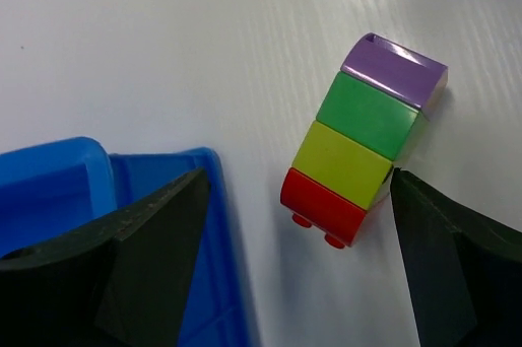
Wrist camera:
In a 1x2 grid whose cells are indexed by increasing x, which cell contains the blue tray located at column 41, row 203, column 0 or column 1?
column 0

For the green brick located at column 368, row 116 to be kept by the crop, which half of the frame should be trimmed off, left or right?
left

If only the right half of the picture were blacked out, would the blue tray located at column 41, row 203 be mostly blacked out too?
no

